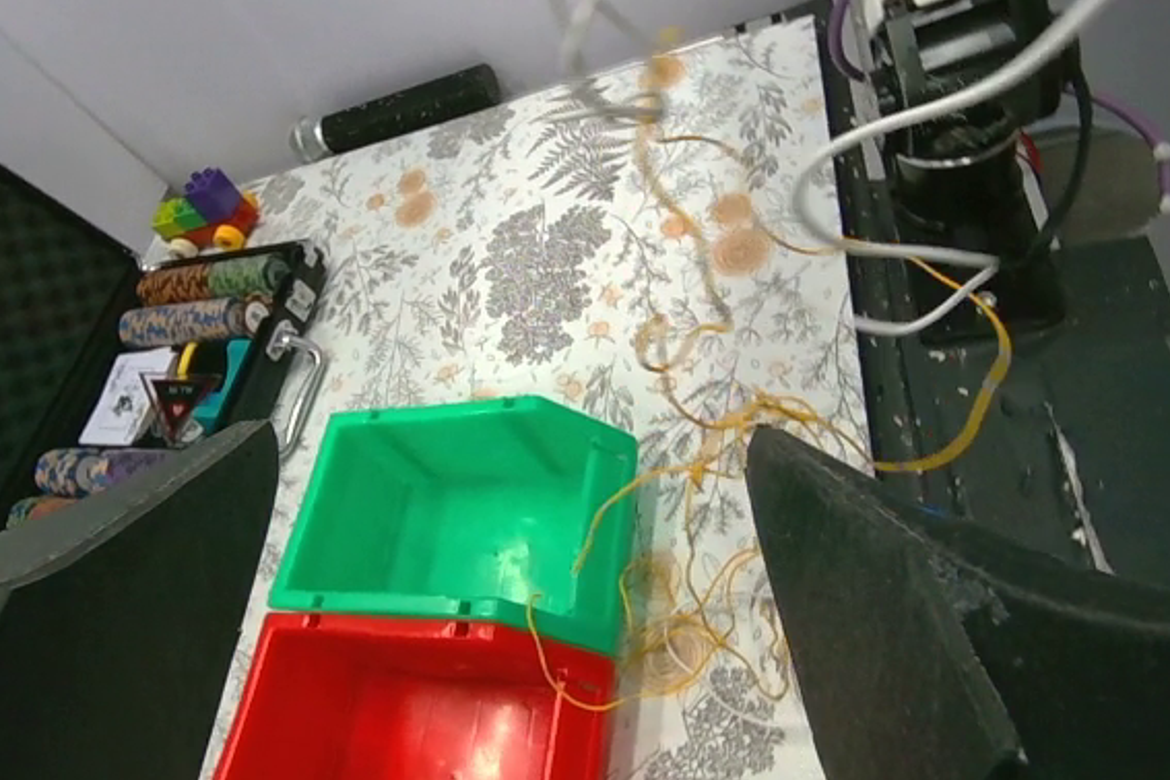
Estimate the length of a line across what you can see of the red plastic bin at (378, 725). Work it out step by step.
True span ≈ 18.3 cm
Edge pixels: (236, 723), (607, 723)
Apparent span = 607 - 236 = 371 px
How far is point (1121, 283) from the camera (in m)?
0.415
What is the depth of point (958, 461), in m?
0.404
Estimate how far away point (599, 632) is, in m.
0.391
